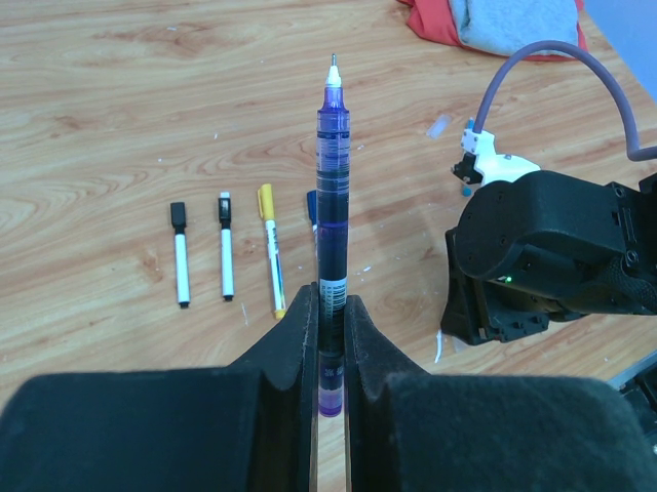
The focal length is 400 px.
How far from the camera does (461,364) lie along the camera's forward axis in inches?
15.94

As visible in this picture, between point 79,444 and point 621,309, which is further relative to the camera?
point 621,309

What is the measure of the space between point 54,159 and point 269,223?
0.719ft

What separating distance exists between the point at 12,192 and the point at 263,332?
268 millimetres

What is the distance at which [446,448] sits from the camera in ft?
0.10

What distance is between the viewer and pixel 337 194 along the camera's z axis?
0.12m

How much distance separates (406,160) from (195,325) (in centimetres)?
30.1

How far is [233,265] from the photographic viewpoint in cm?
39.0

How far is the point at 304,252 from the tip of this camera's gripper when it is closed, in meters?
0.26

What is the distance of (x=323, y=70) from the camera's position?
507 mm

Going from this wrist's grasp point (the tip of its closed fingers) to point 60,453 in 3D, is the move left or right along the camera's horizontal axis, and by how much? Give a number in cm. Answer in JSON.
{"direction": "left", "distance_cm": 2.0}

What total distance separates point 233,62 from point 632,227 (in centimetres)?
44.6

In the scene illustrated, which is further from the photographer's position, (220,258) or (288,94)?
(288,94)

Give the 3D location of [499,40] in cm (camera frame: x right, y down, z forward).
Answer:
(23.4, -29.7, 56.3)

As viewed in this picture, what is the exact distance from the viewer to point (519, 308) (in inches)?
12.16

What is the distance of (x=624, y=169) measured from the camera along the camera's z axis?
564mm

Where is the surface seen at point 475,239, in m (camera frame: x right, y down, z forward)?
(0.079, -0.006, 0.225)

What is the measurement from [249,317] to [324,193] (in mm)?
283

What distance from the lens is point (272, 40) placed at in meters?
0.51

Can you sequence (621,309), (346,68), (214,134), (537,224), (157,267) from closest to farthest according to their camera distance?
(537,224)
(621,309)
(157,267)
(214,134)
(346,68)

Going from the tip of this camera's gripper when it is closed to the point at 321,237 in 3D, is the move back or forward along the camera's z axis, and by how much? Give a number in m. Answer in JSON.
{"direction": "back", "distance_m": 0.028}

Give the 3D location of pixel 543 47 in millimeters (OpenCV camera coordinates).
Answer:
(162, -157, 307)

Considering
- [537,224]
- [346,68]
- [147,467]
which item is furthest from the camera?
[346,68]

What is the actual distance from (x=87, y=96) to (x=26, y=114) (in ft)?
0.20

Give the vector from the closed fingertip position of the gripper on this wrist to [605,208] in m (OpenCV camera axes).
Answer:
(0.139, -0.040, 0.053)

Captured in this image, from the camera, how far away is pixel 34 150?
38.8 centimetres

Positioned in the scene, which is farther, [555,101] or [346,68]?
[555,101]
